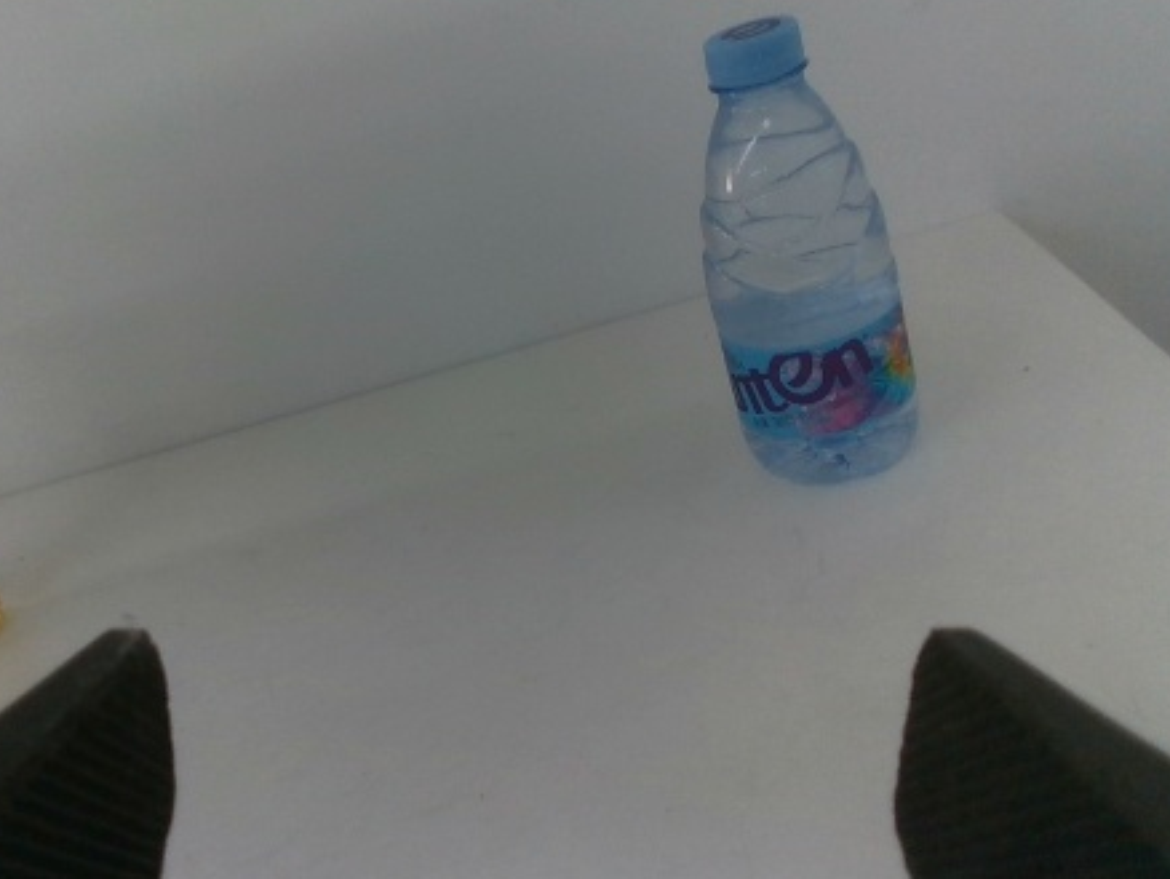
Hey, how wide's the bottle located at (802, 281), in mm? 60 mm
